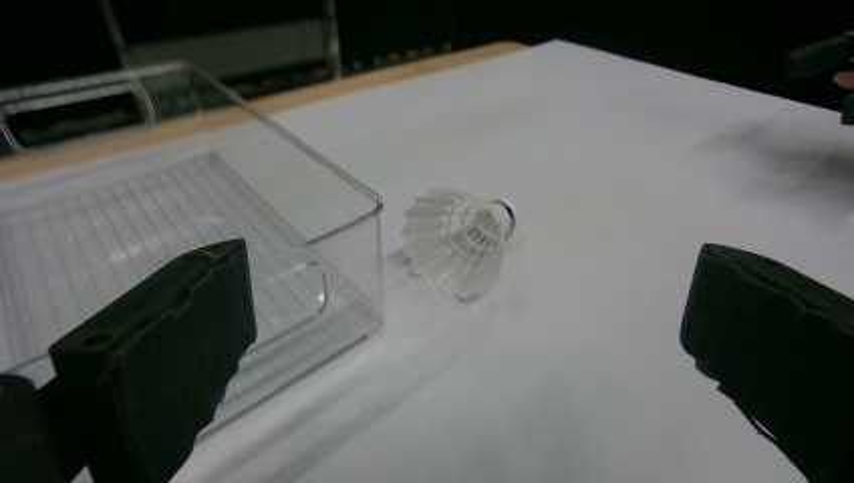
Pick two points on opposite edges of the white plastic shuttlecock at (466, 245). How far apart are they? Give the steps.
Physical span ≈ 6.4 cm
Edges: (408, 225), (501, 257)
Span in pixels = √((501 - 408)² + (257 - 225)²) = 98 px
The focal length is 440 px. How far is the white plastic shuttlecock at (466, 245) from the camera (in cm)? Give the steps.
Depth = focal length × physical span / span in pixels = 440 × 6.4 / 98 = 28.7 cm
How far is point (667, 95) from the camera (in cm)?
52.5
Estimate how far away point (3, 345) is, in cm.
22.0
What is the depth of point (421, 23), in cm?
161.8
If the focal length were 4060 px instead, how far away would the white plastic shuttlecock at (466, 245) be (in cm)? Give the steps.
Depth = focal length × physical span / span in pixels = 4060 × 6.4 / 98 = 265.1 cm
